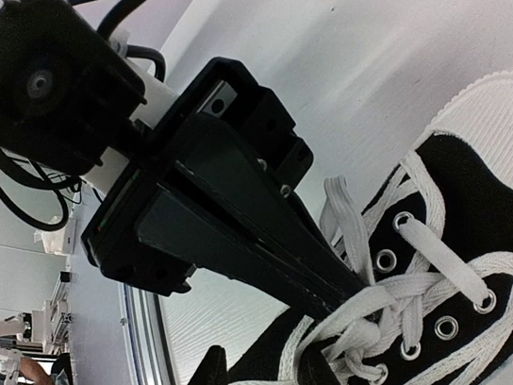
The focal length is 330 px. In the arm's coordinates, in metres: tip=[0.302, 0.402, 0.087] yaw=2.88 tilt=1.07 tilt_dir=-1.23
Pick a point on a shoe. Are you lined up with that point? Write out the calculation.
Shoe: at (457, 247)
Where the gripper would land, going straight down: (270, 354)
Offset right in the image: about 0.050 m
Offset up in the image: about 0.031 m
Image right, in the arm's axes = (cos(yaw), sin(yaw)) = (cos(2.88), sin(2.88)) = (-0.966, 0.259)
Image up, in the arm's axes = (-sin(yaw), cos(yaw)) = (-0.259, -0.966)
Move = offset right * image right + offset up * image up = 0.050 * (-0.966, 0.259) + 0.031 * (-0.259, -0.966) = (-0.056, -0.017) m
Target = tip + move = (0.302, 0.402) + (-0.056, -0.017) = (0.246, 0.385) m
Length of the move = sqrt((-0.056)^2 + (-0.017)^2) = 0.059 m
Lined up (within 0.02 m)? 0.059 >= 0.02, so no
